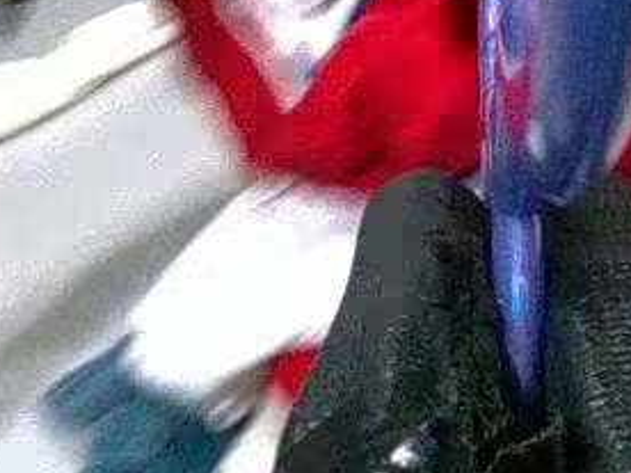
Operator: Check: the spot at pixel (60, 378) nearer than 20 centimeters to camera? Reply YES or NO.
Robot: NO
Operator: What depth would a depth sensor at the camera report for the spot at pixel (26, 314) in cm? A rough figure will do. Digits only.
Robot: 52
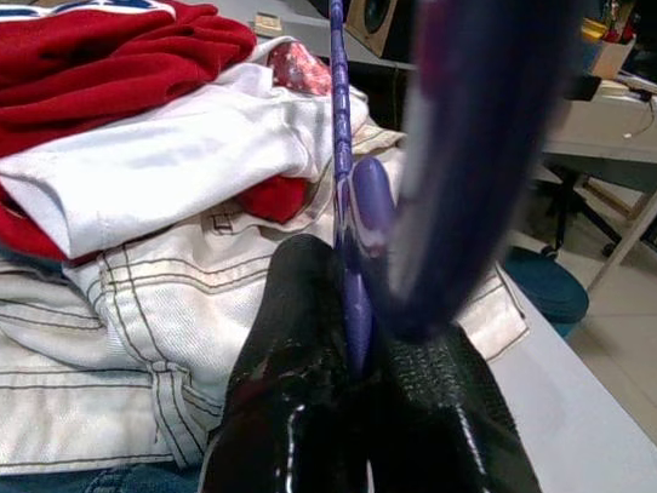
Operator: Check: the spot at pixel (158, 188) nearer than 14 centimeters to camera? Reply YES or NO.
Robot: NO
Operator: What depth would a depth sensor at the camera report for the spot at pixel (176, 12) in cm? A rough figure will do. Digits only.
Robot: 28
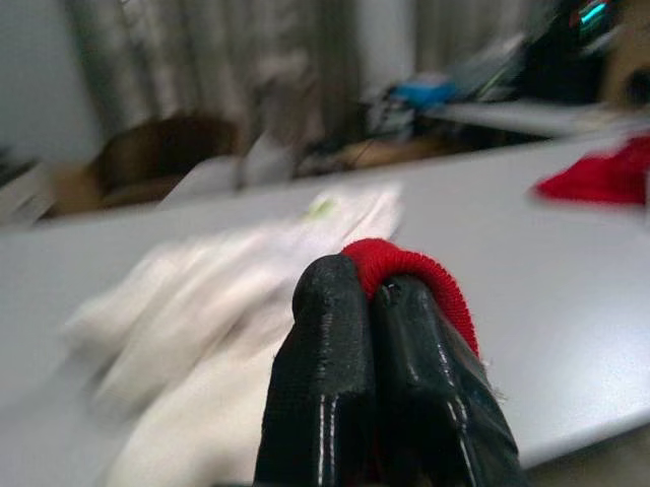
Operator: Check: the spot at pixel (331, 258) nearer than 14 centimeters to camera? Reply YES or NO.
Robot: YES
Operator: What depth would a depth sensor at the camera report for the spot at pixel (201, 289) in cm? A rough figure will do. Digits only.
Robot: 40
